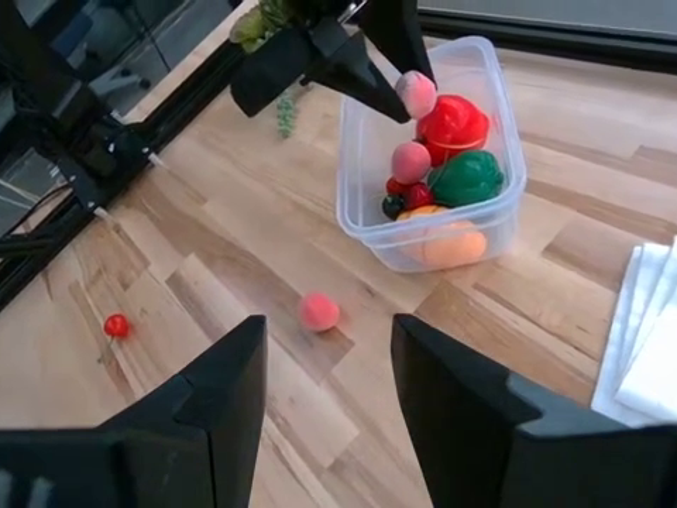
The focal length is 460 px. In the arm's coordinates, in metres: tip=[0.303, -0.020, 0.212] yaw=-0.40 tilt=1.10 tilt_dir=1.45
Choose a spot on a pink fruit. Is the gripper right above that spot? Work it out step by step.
Pink fruit: pixel (416, 89)
Where the gripper would land: (501, 500)
Gap right in the picture ≈ 0.026 m (as if seen from straight overhead; perspective puts the point's pixel left of the landing spot)
Gap up in the picture ≈ 0.244 m
Picture right, in the arm's axes = (cos(yaw), sin(yaw)) = (cos(-0.40), sin(-0.40)) = (0.921, -0.389)
Picture up, in the arm's axes = (-sin(yaw), cos(yaw)) = (0.389, 0.921)
Move = gap right · picture right + gap up · picture up = 0.026 · (0.921, -0.389) + 0.244 · (0.389, 0.921) = (0.119, 0.215) m
New position = tip + move = (0.303, -0.020) + (0.119, 0.215) = (0.422, 0.195) m
Length of the move = √(0.119² + 0.215²) = 0.246 m
Lined up (within 0.02 m)? 0.246 ≥ 0.02, so no
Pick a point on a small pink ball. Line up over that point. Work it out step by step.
Small pink ball: pixel (319, 309)
Where the gripper would land: (501, 500)
Gap right in the picture ≈ -0.097 m
Gap up in the picture ≈ 0.141 m
Picture right, in the arm's axes = (cos(yaw), sin(yaw)) = (cos(-0.40), sin(-0.40)) = (0.921, -0.389)
Picture up, in the arm's axes = (-sin(yaw), cos(yaw)) = (0.389, 0.921)
Move = gap right · picture right + gap up · picture up = -0.097 · (0.921, -0.389) + 0.141 · (0.389, 0.921) = (-0.034, 0.168) m
New position = tip + move = (0.303, -0.020) + (-0.034, 0.168) = (0.269, 0.148) m
Length of the move = √((-0.034)² + 0.168²) = 0.171 m
Lined up before moving (within 0.02 m)? 0.171 ≥ 0.02, so no
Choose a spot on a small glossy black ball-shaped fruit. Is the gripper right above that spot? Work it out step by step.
Small glossy black ball-shaped fruit: pixel (394, 203)
Where the gripper would land: (501, 500)
Gap right in the picture ≈ -0.021 m
Gap up in the picture ≈ 0.220 m
Picture right, in the arm's axes = (cos(yaw), sin(yaw)) = (cos(-0.40), sin(-0.40)) = (0.921, -0.389)
Picture up, in the arm's axes = (-sin(yaw), cos(yaw)) = (0.389, 0.921)
Move = gap right · picture right + gap up · picture up = -0.021 · (0.921, -0.389) + 0.220 · (0.389, 0.921) = (0.066, 0.211) m
New position = tip + move = (0.303, -0.020) + (0.066, 0.211) = (0.369, 0.191) m
Length of the move = √(0.066² + 0.211²) = 0.221 m
Lined up (within 0.02 m)? 0.221 ≥ 0.02, so no
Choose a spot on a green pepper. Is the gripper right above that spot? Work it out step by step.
Green pepper: pixel (467, 184)
Where the gripper would land: (501, 500)
Gap right in the picture ≈ 0.038 m (as if seen from straight overhead; perspective puts the point's pixel left of the landing spot)
Gap up in the picture ≈ 0.198 m
Picture right, in the arm's axes = (cos(yaw), sin(yaw)) = (cos(-0.40), sin(-0.40)) = (0.921, -0.389)
Picture up, in the arm's axes = (-sin(yaw), cos(yaw)) = (0.389, 0.921)
Move = gap right · picture right + gap up · picture up = 0.038 · (0.921, -0.389) + 0.198 · (0.389, 0.921) = (0.112, 0.168) m
New position = tip + move = (0.303, -0.020) + (0.112, 0.168) = (0.415, 0.148) m
Length of the move = √(0.112² + 0.168²) = 0.202 m
Lined up (within 0.02 m)? 0.202 ≥ 0.02, so no
